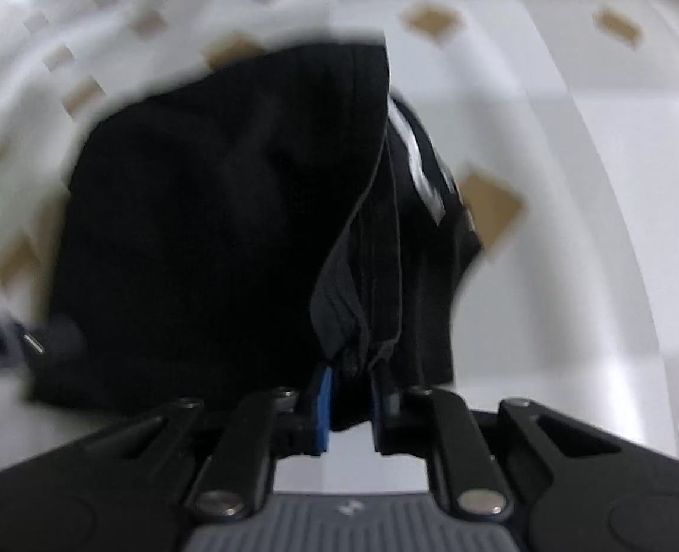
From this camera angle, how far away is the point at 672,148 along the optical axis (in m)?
0.23

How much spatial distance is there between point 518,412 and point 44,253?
0.33 metres

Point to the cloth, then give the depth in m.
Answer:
[607, 154], 0.234 m

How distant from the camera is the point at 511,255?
0.22 meters

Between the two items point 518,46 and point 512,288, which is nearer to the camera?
point 512,288

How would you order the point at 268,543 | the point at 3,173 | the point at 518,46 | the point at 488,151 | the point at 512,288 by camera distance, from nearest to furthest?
1. the point at 268,543
2. the point at 512,288
3. the point at 488,151
4. the point at 518,46
5. the point at 3,173

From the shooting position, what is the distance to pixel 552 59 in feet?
0.91

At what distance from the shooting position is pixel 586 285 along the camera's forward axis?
0.662 ft

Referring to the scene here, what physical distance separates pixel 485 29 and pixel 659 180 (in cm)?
18.3

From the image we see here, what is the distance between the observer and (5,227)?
31.1 cm

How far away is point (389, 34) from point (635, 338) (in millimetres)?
282

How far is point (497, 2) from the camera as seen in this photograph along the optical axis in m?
0.32

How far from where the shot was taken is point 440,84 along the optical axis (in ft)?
0.92

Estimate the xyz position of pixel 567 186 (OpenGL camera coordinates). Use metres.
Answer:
(0.132, 0.051, -0.229)

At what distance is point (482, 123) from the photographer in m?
0.26

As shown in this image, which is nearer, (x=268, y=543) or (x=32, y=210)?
(x=268, y=543)

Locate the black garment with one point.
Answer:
(221, 214)

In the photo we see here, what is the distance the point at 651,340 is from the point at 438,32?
0.27 m

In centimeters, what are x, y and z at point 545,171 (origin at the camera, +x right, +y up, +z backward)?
(12.1, 6.1, -23.6)
